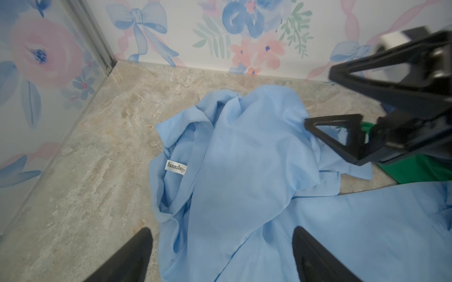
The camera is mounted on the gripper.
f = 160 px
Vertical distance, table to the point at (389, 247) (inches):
0.0
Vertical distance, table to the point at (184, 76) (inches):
0.0
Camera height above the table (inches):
11.4
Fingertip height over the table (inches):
7.2
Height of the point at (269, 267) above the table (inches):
2.1
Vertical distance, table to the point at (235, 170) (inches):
3.5
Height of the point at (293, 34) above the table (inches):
3.7
